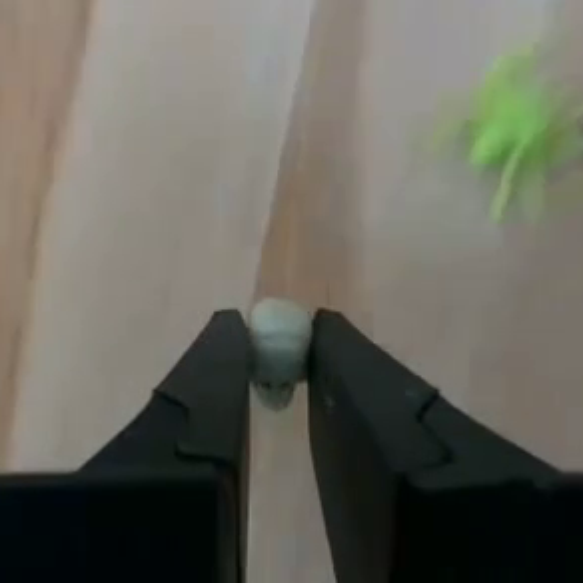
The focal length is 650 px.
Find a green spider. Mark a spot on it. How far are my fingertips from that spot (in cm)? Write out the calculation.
Where the fingertips would meet: pixel (279, 342), depth ≈ 11.0 cm
Green spider: pixel (522, 136), depth ≈ 12.7 cm
Forward = object depth - fingertip depth = 12.7 - 11.0 = 1.7 cm
Right of the fingertips ≈ 5.0 cm
Down from the fingertips ≈ -3.7 cm
Total distance = √(forward² + right² + down²) = √(1.7² + 5.0² + (-3.7)²) = 6.4 cm
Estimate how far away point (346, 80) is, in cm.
12.8
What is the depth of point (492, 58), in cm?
12.7
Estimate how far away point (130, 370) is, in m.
0.134
